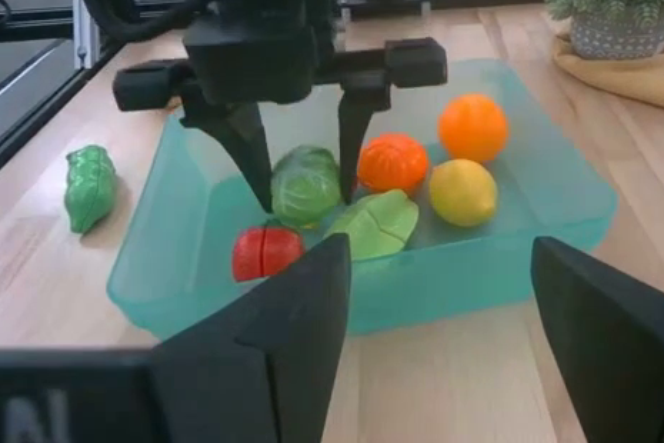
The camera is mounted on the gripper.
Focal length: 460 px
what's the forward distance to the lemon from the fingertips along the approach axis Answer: about 18 cm
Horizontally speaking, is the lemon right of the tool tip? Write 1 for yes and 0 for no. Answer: 1
